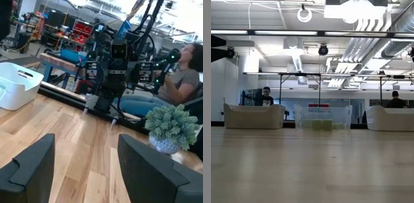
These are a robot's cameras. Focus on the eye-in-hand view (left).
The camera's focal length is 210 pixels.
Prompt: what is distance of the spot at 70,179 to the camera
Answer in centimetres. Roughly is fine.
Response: It's roughly 37 cm from the lens.

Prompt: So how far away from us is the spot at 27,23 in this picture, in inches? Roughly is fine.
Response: Estimated at 172 in.

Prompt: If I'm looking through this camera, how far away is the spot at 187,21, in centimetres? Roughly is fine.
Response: Around 470 cm.

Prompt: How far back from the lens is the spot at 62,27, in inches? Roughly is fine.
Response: Approximately 174 in.

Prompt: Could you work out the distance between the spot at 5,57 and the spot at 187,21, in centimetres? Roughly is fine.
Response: ~388 cm

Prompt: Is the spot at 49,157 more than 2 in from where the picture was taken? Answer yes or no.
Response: yes

